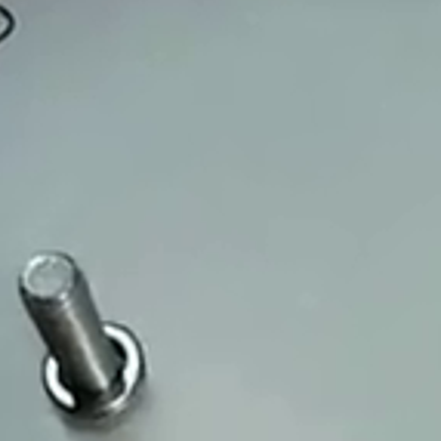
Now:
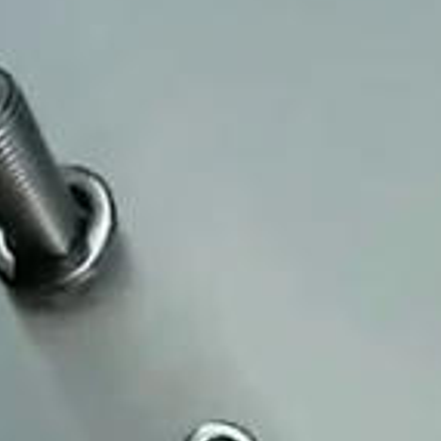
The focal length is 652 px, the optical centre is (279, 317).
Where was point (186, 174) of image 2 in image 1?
[189, 324]
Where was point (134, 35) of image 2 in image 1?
[135, 214]
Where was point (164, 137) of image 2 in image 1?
[169, 296]
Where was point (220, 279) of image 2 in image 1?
[222, 402]
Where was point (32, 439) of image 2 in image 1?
out of view
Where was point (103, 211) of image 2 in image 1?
[133, 355]
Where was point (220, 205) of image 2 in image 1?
[217, 346]
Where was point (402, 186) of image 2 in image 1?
[353, 321]
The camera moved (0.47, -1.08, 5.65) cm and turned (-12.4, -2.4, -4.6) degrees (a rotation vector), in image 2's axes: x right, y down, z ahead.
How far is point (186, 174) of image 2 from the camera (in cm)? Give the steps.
In image 1: (189, 324)
Lens distortion: small
Without the rotation = (189, 324) rotated by (12.4, 2.4, 4.6) degrees = (221, 175)
Shift in x = 221 - 186 = 35 px
Pixels from centre = 221 - 279 = -58 px
Depth = (focal length * move right - pixels from centre * move ahead) / shift = (652 * 0.47 - (-58) * 5.65) / 35 = (306.44 - (-327.7)) / 35 = 634.14 / 35 = 18.1 cm
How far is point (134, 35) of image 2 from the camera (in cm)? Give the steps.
In image 1: (135, 214)
Lens distortion: too large to triangulate
Depth by eye ≈ 20.6 cm
